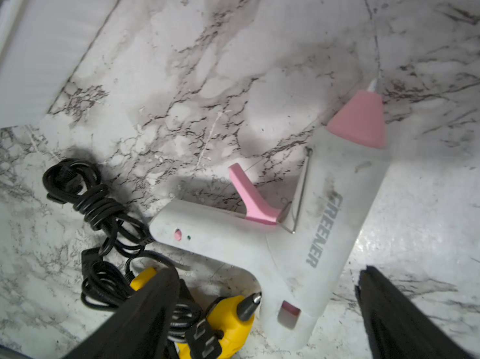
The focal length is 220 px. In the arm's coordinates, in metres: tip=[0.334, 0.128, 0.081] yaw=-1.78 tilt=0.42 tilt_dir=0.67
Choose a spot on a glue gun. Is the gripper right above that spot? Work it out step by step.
Glue gun: at (294, 245)
Where the gripper would land: (288, 240)
Offset right in the picture ≈ 0.003 m
Offset up in the picture ≈ -0.003 m
Picture right, in the arm's axes = (cos(yaw), sin(yaw)) = (cos(-1.78), sin(-1.78)) = (-0.208, -0.978)
Picture up, in the arm's axes = (-sin(yaw), cos(yaw)) = (0.978, -0.208)
Move = offset right · picture right + offset up · picture up = 0.003 · (-0.208, -0.978) + (-0.003) · (0.978, -0.208) = (-0.004, -0.002) m
Goal = tip + move = (0.334, 0.128) + (-0.004, -0.002) = (0.330, 0.126) m
Length of the move = √((-0.004)² + (-0.002)²) = 0.004 m
Lined up (within 0.02 m)? 0.004 < 0.02, so yes
